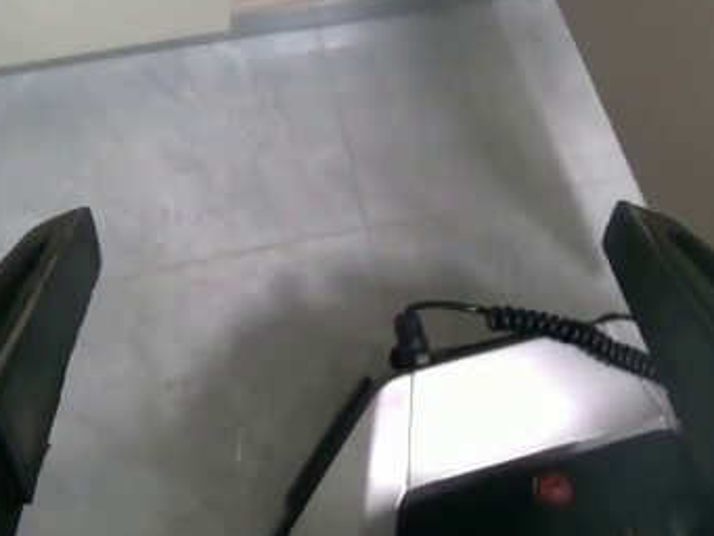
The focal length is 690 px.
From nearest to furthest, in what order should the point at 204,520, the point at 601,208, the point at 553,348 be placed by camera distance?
the point at 553,348, the point at 204,520, the point at 601,208

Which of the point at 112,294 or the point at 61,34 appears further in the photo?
the point at 112,294

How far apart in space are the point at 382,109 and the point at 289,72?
124 mm

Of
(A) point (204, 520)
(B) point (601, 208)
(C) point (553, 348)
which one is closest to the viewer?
(C) point (553, 348)

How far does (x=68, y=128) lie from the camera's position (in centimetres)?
77.5

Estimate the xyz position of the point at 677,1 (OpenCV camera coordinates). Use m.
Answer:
(0.286, -0.240, 0.629)

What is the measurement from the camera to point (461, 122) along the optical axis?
87.7cm

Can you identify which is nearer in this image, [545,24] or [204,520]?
[204,520]

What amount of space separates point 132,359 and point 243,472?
0.575 ft

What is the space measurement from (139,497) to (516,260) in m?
0.52

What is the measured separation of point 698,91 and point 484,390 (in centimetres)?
32.9

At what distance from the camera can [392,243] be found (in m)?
0.82

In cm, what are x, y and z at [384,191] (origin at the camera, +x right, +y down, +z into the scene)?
(3.0, -9.2, 83.8)

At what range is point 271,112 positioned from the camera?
83.0 cm

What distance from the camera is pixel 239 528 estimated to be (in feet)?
2.41

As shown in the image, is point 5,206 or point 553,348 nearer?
point 553,348

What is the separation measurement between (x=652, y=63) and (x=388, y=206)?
0.32 meters

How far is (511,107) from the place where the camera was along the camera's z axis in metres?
0.90

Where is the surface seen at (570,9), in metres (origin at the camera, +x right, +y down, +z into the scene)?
(0.236, -0.289, 0.774)

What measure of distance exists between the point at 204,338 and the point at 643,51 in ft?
1.78

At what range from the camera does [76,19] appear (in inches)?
24.69

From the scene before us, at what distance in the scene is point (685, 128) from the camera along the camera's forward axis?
2.129ft

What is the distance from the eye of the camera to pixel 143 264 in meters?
0.77
